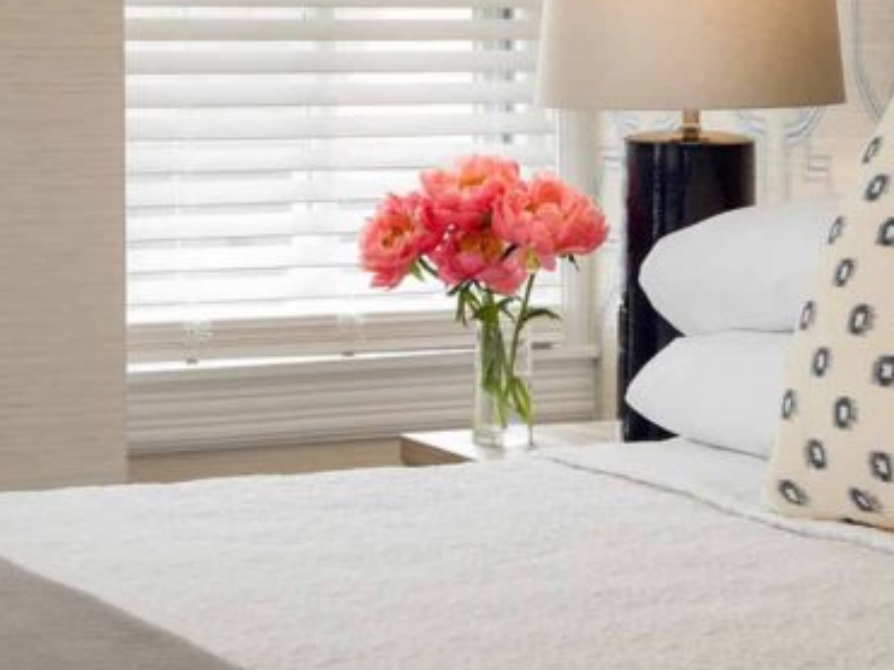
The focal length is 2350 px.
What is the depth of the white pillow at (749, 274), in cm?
273.0
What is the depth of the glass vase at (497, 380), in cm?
311.1
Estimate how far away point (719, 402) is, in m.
2.645
